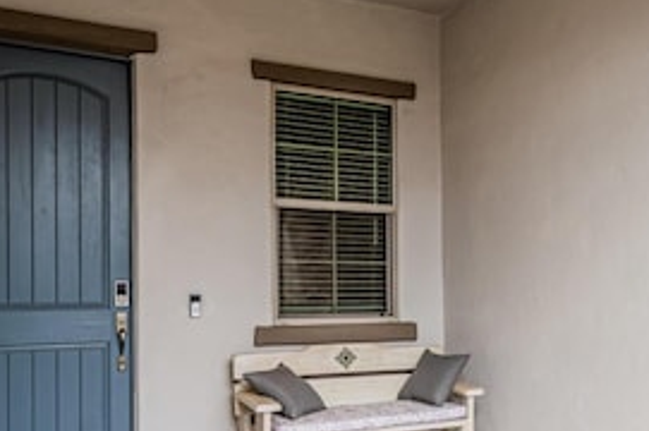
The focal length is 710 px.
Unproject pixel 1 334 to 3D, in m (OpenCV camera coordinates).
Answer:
(-1.66, 0.64, 3.84)

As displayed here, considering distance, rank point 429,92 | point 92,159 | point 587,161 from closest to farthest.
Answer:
1. point 587,161
2. point 92,159
3. point 429,92

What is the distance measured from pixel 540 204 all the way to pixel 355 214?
1.31 m

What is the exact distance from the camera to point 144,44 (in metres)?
4.15

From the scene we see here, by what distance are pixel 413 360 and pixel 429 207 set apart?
107 centimetres

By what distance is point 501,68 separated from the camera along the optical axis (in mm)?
4272

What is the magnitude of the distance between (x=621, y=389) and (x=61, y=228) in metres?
3.01

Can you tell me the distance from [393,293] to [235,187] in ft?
4.10

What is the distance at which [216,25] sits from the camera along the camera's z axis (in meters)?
4.38

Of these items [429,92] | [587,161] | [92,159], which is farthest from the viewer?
[429,92]

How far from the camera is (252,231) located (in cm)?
433

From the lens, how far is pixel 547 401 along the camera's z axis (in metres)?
3.64

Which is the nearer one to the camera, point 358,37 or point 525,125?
point 525,125

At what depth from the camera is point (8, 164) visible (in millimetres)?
3951

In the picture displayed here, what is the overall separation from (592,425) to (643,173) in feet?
4.07

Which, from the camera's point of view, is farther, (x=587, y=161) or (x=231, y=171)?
(x=231, y=171)

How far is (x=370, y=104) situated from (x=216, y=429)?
7.53ft

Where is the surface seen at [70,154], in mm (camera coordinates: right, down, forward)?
(-1349, -308, 4067)

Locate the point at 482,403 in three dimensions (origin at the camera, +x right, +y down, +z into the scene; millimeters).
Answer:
(988, 1170, 4228)

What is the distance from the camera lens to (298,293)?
450cm

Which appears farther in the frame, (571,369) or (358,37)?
(358,37)

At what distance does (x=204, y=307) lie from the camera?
13.7ft

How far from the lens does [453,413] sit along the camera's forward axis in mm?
3913
